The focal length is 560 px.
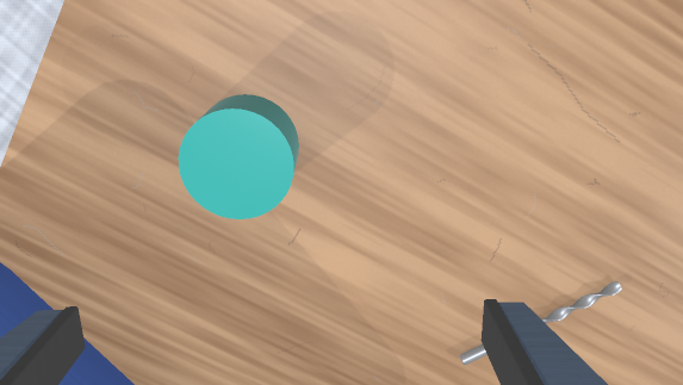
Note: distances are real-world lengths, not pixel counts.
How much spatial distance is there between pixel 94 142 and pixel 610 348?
0.698ft

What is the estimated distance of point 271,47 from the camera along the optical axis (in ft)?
0.609

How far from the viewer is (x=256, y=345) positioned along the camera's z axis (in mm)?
225

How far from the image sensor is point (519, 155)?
0.653 feet

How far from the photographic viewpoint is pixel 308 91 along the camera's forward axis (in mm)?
191

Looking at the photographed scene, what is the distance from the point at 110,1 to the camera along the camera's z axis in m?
0.180

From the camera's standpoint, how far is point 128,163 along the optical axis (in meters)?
0.199

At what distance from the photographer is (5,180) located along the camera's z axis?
0.201 metres

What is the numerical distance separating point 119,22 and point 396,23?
9.0 cm

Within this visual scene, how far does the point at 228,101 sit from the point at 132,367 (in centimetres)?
12.2

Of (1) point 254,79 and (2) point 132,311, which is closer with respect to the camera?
(1) point 254,79

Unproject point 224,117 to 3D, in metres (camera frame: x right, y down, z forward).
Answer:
(-0.035, -0.023, 0.169)

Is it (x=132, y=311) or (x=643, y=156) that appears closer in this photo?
(x=643, y=156)

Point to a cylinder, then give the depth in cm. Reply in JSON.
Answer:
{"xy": [240, 157], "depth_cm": 17.3}

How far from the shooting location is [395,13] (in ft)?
0.599

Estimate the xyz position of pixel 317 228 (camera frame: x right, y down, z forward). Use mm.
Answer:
(-9, 13, 208)

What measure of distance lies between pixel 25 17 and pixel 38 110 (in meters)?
0.031
